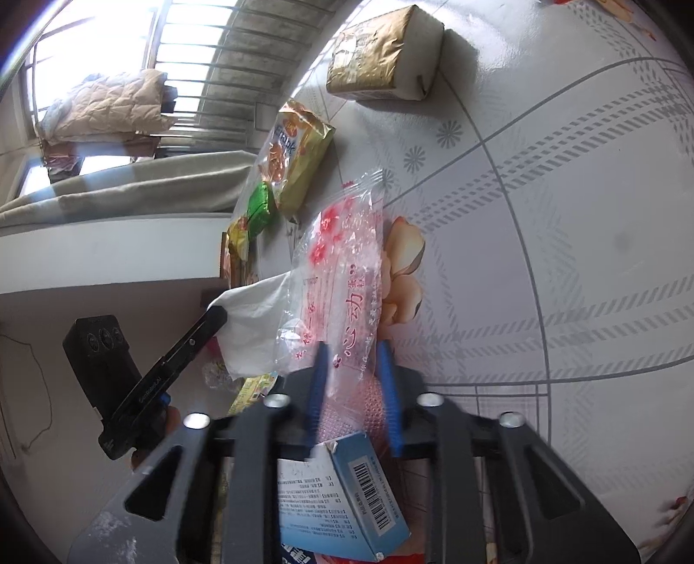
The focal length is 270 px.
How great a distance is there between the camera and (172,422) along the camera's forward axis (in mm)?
173

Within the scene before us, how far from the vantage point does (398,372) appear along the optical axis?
0.092 m

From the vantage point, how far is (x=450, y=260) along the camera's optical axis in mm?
121

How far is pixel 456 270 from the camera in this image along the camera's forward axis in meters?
0.119

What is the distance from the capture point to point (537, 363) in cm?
8.7

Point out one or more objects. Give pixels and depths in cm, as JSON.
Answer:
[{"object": "blue box", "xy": [369, 486], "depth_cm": 11.6}]

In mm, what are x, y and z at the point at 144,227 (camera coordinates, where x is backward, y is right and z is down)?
(-883, -925, -263)

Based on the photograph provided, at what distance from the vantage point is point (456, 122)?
10.6cm

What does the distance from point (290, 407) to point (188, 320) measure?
1.439 m

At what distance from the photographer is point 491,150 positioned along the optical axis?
0.310 ft

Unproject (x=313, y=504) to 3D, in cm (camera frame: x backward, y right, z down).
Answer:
(-11.1, -2.3, 12.0)

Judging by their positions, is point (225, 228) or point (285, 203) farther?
point (225, 228)

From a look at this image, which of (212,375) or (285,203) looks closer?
(285,203)

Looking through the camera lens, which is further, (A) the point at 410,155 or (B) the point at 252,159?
(B) the point at 252,159

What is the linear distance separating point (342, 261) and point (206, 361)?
1.335m

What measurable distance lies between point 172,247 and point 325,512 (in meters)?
1.174

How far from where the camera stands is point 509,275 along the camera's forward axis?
0.318 ft

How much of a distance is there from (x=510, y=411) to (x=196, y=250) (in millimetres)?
1205
